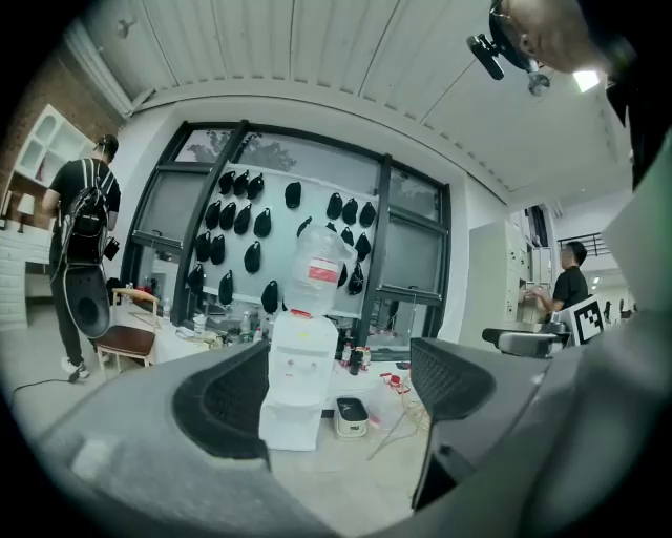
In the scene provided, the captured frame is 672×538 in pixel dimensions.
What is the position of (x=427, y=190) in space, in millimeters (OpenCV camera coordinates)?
(1188, -1004, 1816)

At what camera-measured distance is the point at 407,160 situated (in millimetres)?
1588

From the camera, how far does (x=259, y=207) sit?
1.333m

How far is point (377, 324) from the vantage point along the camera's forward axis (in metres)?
1.635

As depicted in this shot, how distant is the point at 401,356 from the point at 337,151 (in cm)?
235.0

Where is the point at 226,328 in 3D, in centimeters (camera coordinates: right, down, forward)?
(-105.9, 58.7, 127.5)

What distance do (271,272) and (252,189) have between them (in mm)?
799

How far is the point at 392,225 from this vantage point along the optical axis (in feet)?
5.142

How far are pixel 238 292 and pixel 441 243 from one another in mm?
2220

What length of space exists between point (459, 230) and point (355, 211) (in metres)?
1.251

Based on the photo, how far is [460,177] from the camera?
1.554m

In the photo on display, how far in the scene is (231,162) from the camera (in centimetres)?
130.7

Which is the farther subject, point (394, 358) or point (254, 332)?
point (394, 358)

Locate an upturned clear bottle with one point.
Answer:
[317,265]

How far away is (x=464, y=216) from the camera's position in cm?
149.9

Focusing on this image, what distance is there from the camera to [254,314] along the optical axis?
4.354 feet

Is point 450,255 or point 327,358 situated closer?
point 327,358

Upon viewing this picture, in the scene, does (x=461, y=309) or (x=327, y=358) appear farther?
(x=461, y=309)
